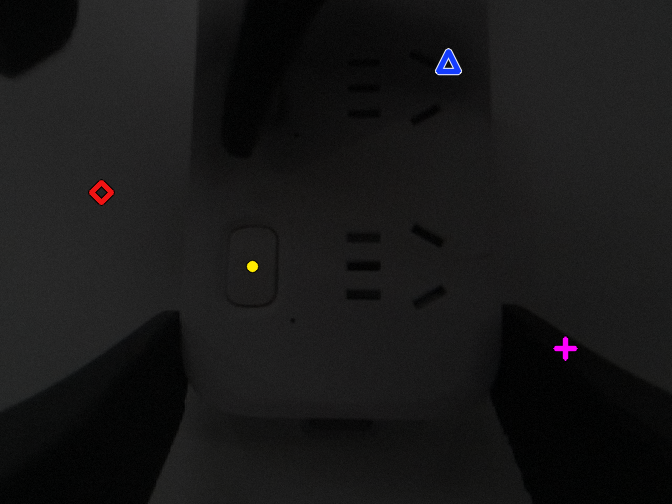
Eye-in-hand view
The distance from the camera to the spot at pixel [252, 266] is 11 cm.
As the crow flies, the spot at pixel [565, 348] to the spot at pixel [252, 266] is 6 cm.
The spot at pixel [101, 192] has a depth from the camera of 15 cm.
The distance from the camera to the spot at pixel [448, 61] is 12 cm.
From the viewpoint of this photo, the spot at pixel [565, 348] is 9 cm away.
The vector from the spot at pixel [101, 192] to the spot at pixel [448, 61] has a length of 10 cm.
